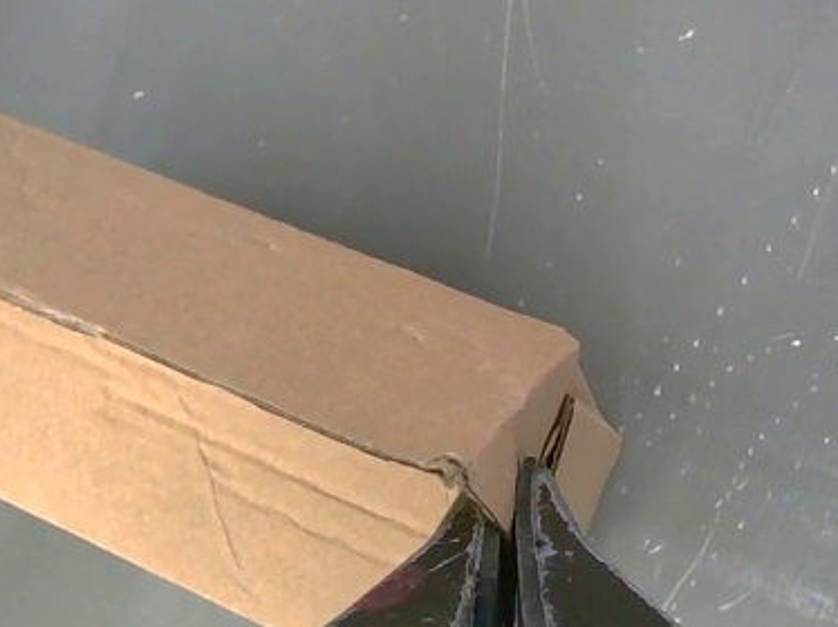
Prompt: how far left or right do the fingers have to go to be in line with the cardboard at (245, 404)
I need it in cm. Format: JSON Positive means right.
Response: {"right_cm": -4.9}

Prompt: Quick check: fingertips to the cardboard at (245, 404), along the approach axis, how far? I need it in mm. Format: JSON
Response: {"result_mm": 18}

